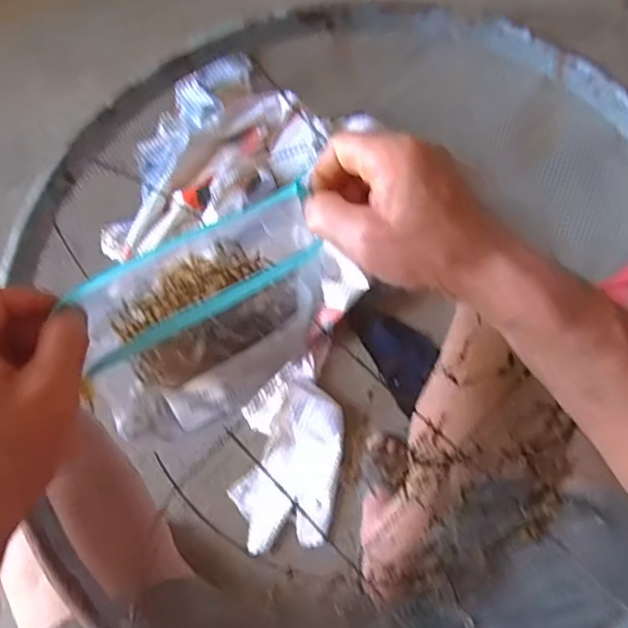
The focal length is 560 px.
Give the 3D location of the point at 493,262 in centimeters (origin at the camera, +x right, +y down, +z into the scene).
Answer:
(8.8, -2.5, 27.6)

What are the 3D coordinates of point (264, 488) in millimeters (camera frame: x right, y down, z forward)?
(-76, 263, 849)

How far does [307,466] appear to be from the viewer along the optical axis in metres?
0.863

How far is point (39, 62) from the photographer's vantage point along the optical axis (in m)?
1.541

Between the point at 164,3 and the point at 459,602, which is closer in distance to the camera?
the point at 459,602

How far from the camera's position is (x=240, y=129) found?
1.099 m

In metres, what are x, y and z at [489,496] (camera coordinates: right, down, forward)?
(0.133, 0.139, 0.426)

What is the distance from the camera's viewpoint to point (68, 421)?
286 mm

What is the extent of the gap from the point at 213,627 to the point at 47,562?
151 millimetres

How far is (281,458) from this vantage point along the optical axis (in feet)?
2.855

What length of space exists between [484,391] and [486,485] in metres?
0.072

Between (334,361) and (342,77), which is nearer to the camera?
(334,361)

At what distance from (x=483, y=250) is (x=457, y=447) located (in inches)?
8.50

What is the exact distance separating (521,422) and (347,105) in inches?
42.20

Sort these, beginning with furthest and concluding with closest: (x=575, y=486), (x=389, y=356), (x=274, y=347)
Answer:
(x=389, y=356) → (x=575, y=486) → (x=274, y=347)

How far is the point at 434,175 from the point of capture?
0.287 metres

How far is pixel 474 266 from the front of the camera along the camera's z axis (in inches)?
10.93

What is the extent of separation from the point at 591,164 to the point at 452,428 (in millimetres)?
243

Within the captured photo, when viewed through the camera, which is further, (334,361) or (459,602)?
(334,361)

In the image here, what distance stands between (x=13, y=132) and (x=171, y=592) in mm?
1294

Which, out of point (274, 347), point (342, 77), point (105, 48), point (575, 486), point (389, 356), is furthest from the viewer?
point (105, 48)

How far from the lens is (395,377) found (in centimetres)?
94.0

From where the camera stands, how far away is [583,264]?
1.635 ft
